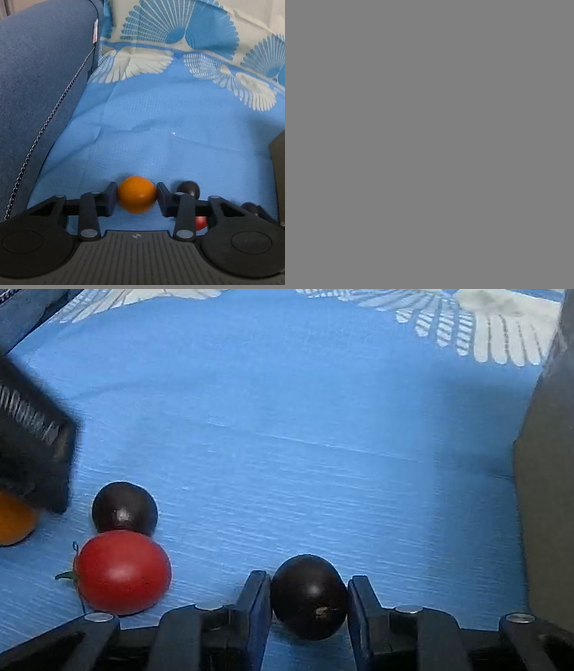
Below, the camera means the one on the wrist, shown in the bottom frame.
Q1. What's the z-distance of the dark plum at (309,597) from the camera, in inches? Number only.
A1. 5.3

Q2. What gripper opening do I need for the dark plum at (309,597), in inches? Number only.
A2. 1.0

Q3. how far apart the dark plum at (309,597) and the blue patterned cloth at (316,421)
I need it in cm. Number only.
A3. 13.6

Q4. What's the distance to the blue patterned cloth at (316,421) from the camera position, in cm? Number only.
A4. 25.8

